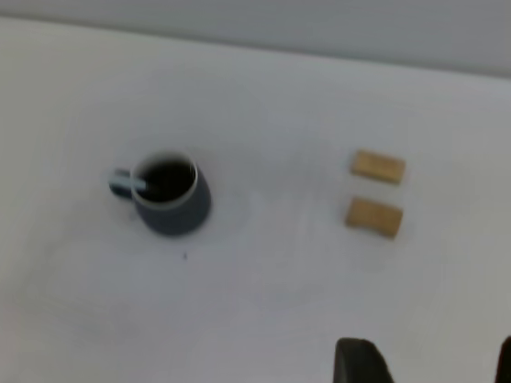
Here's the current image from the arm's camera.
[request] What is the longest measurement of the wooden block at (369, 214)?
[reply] 58mm
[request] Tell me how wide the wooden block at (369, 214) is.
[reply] 32mm
